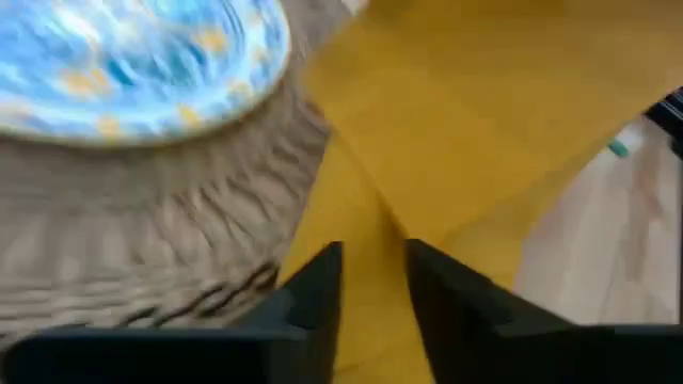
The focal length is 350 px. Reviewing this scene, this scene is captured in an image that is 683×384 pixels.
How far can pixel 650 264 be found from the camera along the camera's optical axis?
291 millimetres

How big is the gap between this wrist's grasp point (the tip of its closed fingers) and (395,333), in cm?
8.1

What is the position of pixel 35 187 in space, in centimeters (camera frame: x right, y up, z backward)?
(-13.5, 0.4, -14.9)

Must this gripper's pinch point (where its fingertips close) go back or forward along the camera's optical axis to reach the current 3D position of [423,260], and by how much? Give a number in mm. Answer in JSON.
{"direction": "back", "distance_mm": 22}

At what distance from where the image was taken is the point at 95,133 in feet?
0.498

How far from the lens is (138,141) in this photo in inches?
6.26

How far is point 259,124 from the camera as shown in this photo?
0.682 feet

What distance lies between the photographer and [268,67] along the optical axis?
8.34 inches

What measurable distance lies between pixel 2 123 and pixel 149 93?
6.0 centimetres

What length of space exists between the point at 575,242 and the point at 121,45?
1.107 feet

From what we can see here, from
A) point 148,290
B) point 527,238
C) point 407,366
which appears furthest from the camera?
point 527,238

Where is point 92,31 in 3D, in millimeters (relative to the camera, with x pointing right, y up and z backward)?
(-138, 90, -187)

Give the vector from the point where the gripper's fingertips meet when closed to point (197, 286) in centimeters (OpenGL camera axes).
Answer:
(-7.6, -2.2, -4.5)

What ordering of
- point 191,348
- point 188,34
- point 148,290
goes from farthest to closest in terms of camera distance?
1. point 188,34
2. point 148,290
3. point 191,348

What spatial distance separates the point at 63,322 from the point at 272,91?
6.34 inches

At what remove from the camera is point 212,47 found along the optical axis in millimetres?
212

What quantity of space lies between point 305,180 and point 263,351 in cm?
17.1

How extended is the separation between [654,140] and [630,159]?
90mm

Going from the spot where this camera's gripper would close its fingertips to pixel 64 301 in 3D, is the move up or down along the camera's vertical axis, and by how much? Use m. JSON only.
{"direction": "down", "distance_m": 0.022}

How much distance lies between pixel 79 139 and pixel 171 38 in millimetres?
90

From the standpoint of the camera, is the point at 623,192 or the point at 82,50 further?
the point at 623,192

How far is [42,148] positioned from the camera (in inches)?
6.20

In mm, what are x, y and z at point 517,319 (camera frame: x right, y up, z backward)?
(30, -21, -59)

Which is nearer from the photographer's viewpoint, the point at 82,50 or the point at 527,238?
the point at 82,50

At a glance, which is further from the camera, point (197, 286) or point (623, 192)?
point (623, 192)

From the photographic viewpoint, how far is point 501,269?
0.218 meters

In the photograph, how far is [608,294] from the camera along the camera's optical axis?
0.253 meters
